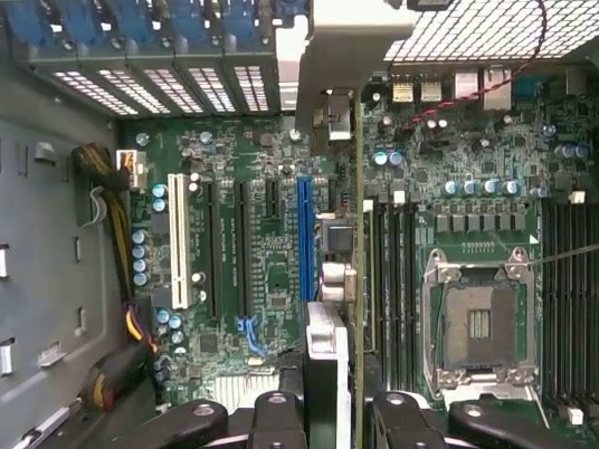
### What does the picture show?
A gripper is positioned over the inside of an open computer case, with a green motherboard, slots and cables in view.

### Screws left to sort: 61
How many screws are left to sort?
There are 61 screws left to sort.

### How far from the camera would you say the square silver processor socket at (479, 323) is, in centimeters? A rough figure will do. Number only.
29

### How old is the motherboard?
I can't tell the motherboard's age from the photo.

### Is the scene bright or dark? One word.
Bright

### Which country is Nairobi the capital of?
Nairobi is the capital of Kenya.

### Estimate how far the point at (324, 379) lies from the green motherboard at (246, 273) in the physical scene. (in centimeters) A rough figure will do. Number only.
17

### How far off is the square silver processor socket at (479, 323) from pixel (182, 150), in centimeters? A rough figure will do. Number only.
23

### How much larger is the depth of the green motherboard at (246, 273) than that of the point at (324, 379), in centimeters? A rough figure will do. Number only.
16

